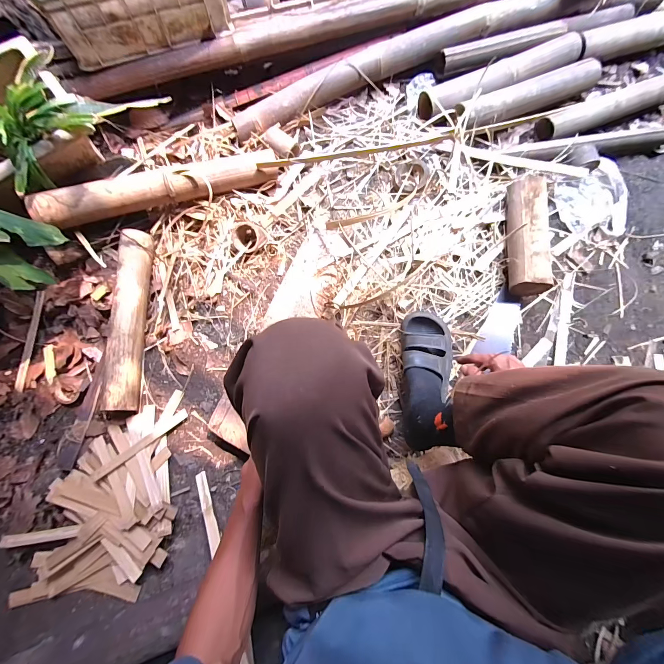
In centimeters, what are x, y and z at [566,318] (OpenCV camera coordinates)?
(55.8, -3.3, 71.0)

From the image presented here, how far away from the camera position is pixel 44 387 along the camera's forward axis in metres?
0.762

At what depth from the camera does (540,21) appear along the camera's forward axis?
829 millimetres

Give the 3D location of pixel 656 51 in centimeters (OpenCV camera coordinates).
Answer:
(92.1, -79.5, 84.6)

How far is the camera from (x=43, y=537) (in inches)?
26.68

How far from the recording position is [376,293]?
68.8 cm

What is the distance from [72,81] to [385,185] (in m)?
0.808

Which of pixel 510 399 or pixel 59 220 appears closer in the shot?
pixel 510 399

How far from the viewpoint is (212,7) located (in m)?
0.720

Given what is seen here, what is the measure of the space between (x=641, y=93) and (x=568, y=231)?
15.38 inches

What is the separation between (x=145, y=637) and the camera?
524 mm

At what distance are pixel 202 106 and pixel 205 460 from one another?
94.2 centimetres

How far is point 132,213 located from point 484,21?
108.6 cm

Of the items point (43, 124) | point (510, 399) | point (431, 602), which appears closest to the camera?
point (431, 602)

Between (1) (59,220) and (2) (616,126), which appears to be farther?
(2) (616,126)

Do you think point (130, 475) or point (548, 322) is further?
point (548, 322)

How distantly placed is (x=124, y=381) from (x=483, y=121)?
107.1 centimetres

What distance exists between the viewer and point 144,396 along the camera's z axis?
71.8 cm

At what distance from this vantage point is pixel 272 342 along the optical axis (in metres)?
0.219

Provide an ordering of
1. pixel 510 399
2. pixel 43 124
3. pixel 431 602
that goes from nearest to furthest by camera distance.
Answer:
pixel 431 602
pixel 510 399
pixel 43 124

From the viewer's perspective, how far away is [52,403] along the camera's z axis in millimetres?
755

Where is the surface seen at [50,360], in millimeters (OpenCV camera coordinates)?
(-729, 73, 773)

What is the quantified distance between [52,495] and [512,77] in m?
1.523
